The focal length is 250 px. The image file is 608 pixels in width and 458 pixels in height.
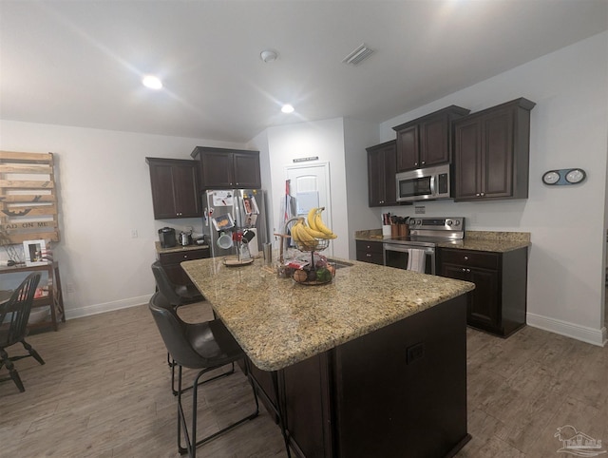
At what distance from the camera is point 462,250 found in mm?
2590

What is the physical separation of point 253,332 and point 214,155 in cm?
370

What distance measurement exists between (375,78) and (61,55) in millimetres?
2790

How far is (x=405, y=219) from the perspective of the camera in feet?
12.3

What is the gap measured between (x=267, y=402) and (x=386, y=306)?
1173 mm

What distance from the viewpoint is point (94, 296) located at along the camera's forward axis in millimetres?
3689

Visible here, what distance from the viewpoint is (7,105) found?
9.24ft

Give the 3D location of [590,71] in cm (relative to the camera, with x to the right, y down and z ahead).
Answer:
(246, -135, 217)

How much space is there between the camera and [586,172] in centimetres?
222

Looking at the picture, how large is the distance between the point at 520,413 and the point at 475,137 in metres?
2.43

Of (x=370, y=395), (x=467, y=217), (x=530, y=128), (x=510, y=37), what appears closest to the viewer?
(x=370, y=395)

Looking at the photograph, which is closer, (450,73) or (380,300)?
(380,300)

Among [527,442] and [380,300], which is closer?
[380,300]

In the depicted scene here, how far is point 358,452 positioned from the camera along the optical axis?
3.24ft

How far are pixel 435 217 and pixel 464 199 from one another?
0.63 meters

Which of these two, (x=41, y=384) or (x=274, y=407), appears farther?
(x=41, y=384)

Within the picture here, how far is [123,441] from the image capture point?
154 centimetres

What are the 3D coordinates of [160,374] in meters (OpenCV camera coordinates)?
(-1.23, 1.25, 2.17)

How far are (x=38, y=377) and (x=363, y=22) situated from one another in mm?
3939

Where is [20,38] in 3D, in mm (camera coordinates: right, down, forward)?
(-2047, -1375, 1824)

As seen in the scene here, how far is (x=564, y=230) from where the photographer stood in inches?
93.4

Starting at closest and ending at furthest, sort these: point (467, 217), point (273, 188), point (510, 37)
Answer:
point (510, 37), point (467, 217), point (273, 188)

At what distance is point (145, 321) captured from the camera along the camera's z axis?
329 centimetres
